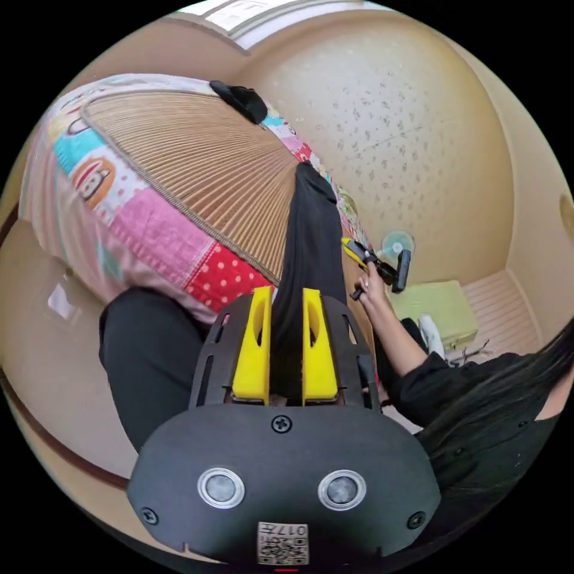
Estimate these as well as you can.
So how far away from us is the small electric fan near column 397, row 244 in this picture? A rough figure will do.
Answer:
Approx. 164 cm.
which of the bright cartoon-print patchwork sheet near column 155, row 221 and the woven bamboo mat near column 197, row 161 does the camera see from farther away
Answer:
The woven bamboo mat.
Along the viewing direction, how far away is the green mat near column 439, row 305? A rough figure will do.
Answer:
Approx. 202 cm.
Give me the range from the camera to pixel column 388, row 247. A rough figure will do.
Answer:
Approx. 174 cm.
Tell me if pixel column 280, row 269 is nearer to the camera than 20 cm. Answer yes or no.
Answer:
No.
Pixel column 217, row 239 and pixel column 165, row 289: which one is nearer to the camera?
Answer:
Pixel column 165, row 289.
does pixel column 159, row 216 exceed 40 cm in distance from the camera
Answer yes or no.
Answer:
No.
